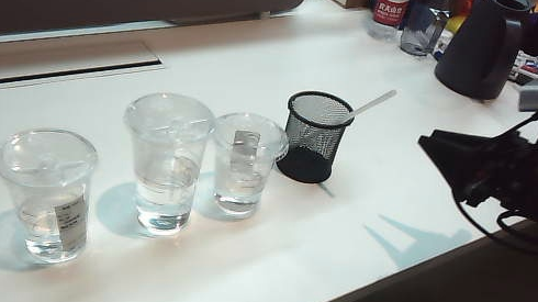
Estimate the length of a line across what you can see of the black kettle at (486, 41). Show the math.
Actual span ~ 11.6 cm
Opposite edges: (460, 28), (515, 56)
Apparent span = sqrt((515 - 460)**2 + (56 - 28)**2) = 62 px
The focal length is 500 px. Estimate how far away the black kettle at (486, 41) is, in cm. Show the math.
Depth = focal length * actual span / apparent span = 500 * 11.6 / 62 = 93.5 cm
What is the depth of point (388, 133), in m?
0.856
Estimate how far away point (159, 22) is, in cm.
104.8
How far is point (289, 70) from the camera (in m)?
0.978
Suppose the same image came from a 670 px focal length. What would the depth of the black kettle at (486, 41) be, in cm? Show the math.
Depth = focal length * actual span / apparent span = 670 * 11.6 / 62 = 125.4 cm
